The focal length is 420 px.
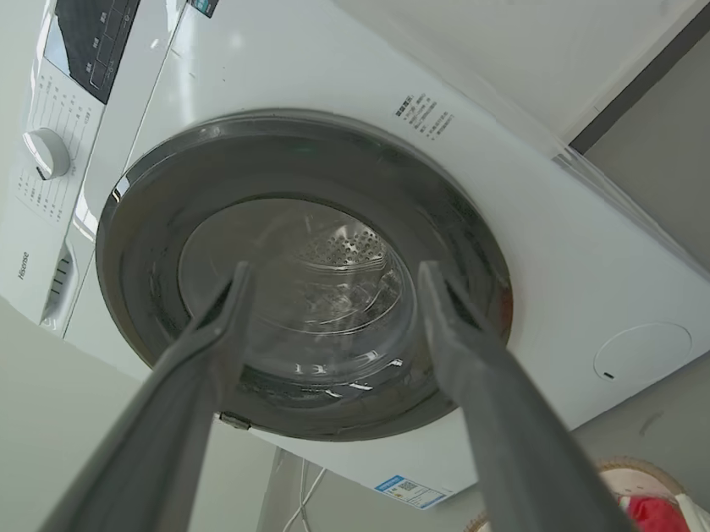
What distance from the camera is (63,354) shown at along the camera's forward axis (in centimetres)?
117.2

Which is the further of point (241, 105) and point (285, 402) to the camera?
point (285, 402)

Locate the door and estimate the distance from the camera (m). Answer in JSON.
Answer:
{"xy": [146, 231], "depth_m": 0.446}

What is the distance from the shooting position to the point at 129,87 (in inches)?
15.20

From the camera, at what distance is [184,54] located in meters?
0.363

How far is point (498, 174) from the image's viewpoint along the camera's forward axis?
16.09 inches

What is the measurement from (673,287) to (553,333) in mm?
134

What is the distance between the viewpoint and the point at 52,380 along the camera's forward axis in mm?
1112

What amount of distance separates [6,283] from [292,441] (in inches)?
19.53

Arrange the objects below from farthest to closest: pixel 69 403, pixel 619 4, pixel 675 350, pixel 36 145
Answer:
pixel 69 403 > pixel 619 4 > pixel 675 350 > pixel 36 145

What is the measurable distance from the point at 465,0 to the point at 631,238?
25.18 inches

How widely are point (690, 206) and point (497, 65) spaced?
1.496ft

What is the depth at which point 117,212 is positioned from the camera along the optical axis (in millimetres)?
422

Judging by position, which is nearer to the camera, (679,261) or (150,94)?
(150,94)

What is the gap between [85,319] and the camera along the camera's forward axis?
1.883 ft

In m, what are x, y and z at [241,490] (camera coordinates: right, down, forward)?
(-0.365, 0.716, 1.329)

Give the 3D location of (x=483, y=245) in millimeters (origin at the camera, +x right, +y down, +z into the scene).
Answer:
(122, -20, 409)

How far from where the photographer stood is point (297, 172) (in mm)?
387
